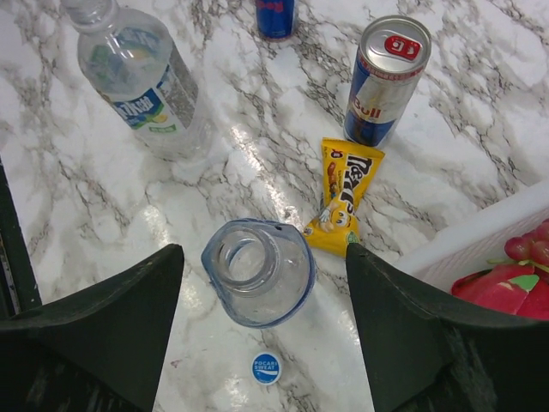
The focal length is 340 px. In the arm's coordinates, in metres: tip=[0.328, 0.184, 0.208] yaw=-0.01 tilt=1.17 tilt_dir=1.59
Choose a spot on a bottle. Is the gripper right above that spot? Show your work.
Bottle: at (130, 60)
Going straight down, the gripper lands at: (263, 252)
Error right in the picture ≈ -0.097 m
Error up in the picture ≈ 0.142 m
Picture right, in the arm's axes = (cos(yaw), sin(yaw)) = (cos(-0.01), sin(-0.01)) = (1.000, -0.010)
Picture up, in the arm's axes = (-sin(yaw), cos(yaw)) = (0.010, 1.000)
Move = error right * picture right + error up * picture up = -0.097 * (1.000, -0.010) + 0.142 * (0.010, 1.000) = (-0.096, 0.143) m
Target = tip + move = (0.328, 0.184) + (-0.096, 0.143) = (0.232, 0.327) m
Distance to move = sqrt((-0.096)^2 + 0.143^2) = 0.172 m
Lined up (within 0.02 m)? 0.172 >= 0.02, so no
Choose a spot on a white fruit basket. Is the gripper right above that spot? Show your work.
White fruit basket: at (460, 249)
Going straight down, the gripper lands at: (263, 252)
Error right in the picture ≈ 0.126 m
Error up in the picture ≈ 0.014 m
Picture right, in the arm's axes = (cos(yaw), sin(yaw)) = (cos(-0.01), sin(-0.01)) = (1.000, -0.010)
Picture up, in the arm's axes = (-sin(yaw), cos(yaw)) = (0.010, 1.000)
Move = error right * picture right + error up * picture up = 0.126 * (1.000, -0.010) + 0.014 * (0.010, 1.000) = (0.126, 0.013) m
Target = tip + move = (0.328, 0.184) + (0.126, 0.013) = (0.454, 0.197) m
Distance to move = sqrt(0.126^2 + 0.013^2) = 0.127 m
Lined up (within 0.02 m)? 0.127 >= 0.02, so no
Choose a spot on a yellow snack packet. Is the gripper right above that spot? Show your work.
Yellow snack packet: at (352, 163)
Going straight down, the gripper lands at: (263, 252)
Error right in the picture ≈ 0.070 m
Error up in the picture ≈ 0.114 m
Picture right, in the arm's axes = (cos(yaw), sin(yaw)) = (cos(-0.01), sin(-0.01)) = (1.000, -0.010)
Picture up, in the arm's axes = (-sin(yaw), cos(yaw)) = (0.010, 1.000)
Move = error right * picture right + error up * picture up = 0.070 * (1.000, -0.010) + 0.114 * (0.010, 1.000) = (0.071, 0.113) m
Target = tip + move = (0.328, 0.184) + (0.071, 0.113) = (0.399, 0.297) m
Distance to move = sqrt(0.071^2 + 0.113^2) = 0.133 m
Lined up (within 0.02 m)? 0.133 >= 0.02, so no
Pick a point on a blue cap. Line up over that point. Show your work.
Blue cap: at (266, 364)
Going straight down, the gripper lands at: (263, 252)
Error right in the picture ≈ -0.018 m
Error up in the picture ≈ -0.070 m
Picture right, in the arm's axes = (cos(yaw), sin(yaw)) = (cos(-0.01), sin(-0.01)) = (1.000, -0.010)
Picture up, in the arm's axes = (-sin(yaw), cos(yaw)) = (0.010, 1.000)
Move = error right * picture right + error up * picture up = -0.018 * (1.000, -0.010) + (-0.070) * (0.010, 1.000) = (-0.019, -0.070) m
Target = tip + move = (0.328, 0.184) + (-0.019, -0.070) = (0.309, 0.114) m
Distance to move = sqrt((-0.019)^2 + (-0.070)^2) = 0.073 m
Lined up to begin with (within 0.02 m)? 0.073 >= 0.02, so no
